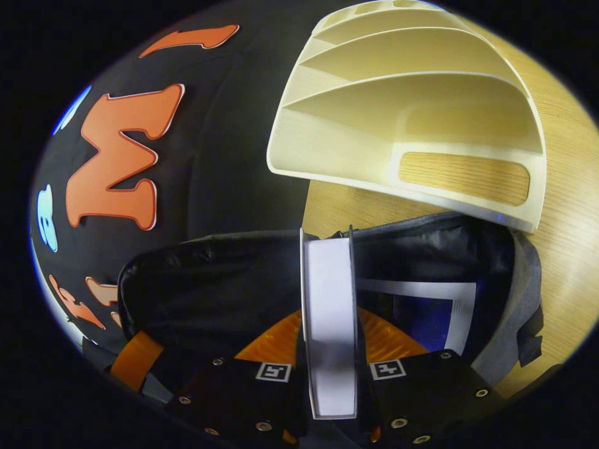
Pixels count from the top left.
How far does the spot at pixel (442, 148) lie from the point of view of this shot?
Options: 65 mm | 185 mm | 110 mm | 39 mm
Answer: 185 mm
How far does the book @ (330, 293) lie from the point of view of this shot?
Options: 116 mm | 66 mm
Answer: 116 mm
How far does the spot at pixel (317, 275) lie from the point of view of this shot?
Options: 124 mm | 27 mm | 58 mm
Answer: 124 mm
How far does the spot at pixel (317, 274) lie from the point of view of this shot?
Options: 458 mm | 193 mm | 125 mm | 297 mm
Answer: 125 mm
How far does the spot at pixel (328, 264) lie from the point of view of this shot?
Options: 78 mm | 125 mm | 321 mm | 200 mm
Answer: 125 mm
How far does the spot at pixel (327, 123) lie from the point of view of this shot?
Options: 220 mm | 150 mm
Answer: 220 mm
